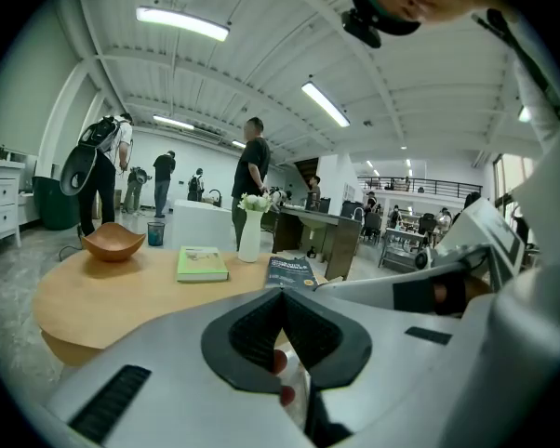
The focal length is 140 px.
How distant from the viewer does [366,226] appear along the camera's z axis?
3225 mm

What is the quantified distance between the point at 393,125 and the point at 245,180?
3.10 m

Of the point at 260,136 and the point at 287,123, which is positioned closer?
the point at 260,136

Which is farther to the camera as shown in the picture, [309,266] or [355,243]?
[355,243]

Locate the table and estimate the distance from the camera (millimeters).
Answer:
[340, 242], 1108 millimeters

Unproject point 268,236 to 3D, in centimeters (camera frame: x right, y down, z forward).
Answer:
(-25.2, 27.4, 302.7)

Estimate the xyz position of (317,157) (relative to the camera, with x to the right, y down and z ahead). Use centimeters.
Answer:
(121.0, -213.0, 415.9)

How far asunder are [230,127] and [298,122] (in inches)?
77.56

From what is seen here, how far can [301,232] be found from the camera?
1.83 meters

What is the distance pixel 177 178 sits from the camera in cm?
378.0

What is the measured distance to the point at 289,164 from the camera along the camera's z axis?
16.004 feet

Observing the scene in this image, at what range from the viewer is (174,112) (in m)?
2.40

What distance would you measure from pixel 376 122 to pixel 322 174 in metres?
1.94

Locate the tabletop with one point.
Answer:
(89, 297)

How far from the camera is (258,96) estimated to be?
2.04m

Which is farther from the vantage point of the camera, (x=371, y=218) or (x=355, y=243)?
(x=371, y=218)

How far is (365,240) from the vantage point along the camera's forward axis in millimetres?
3387

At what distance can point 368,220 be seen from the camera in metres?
3.20

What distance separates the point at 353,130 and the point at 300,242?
9.446ft
